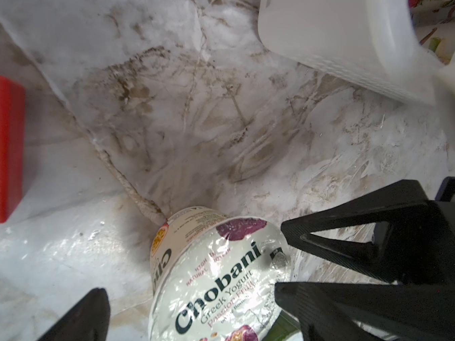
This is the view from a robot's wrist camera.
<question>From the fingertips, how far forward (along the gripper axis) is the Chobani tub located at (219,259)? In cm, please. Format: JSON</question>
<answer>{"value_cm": 2.5}</answer>
